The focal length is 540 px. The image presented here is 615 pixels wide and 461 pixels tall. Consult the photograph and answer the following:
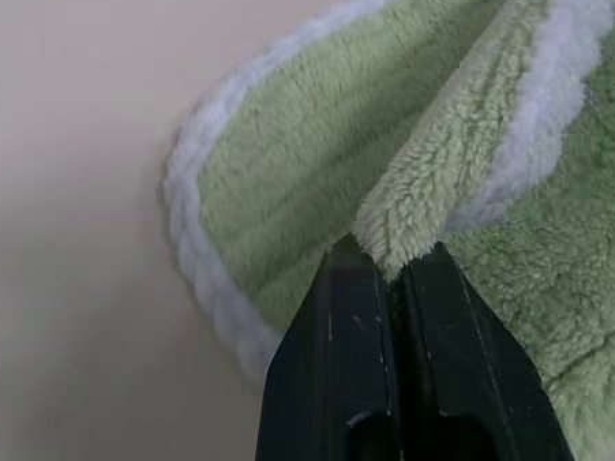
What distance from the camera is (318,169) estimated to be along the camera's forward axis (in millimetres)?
120

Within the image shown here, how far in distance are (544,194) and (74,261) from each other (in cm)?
10.0

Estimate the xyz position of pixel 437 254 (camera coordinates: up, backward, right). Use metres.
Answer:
(-0.003, -0.075, 0.018)

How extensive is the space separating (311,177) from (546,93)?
0.170ft

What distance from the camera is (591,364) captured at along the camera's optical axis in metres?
0.085

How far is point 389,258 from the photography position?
7.5cm

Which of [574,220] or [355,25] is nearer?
[574,220]

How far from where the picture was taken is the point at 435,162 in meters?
0.078

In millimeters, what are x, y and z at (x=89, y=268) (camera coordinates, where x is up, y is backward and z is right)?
(-8, -121, -48)

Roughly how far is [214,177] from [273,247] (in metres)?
0.023

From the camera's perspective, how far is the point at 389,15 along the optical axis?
5.26 inches

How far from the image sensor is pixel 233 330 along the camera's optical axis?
112mm

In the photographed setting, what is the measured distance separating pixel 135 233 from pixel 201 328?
0.093 ft

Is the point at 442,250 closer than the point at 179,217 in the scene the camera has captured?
Yes

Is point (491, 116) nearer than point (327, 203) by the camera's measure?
Yes

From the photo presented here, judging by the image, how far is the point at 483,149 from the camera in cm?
8.0

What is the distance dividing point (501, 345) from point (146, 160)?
0.093m

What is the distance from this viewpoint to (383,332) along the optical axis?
67mm

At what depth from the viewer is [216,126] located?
0.129 metres

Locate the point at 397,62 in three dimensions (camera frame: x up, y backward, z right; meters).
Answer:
(0.041, -0.128, 0.022)

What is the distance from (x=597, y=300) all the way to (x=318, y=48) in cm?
8.5
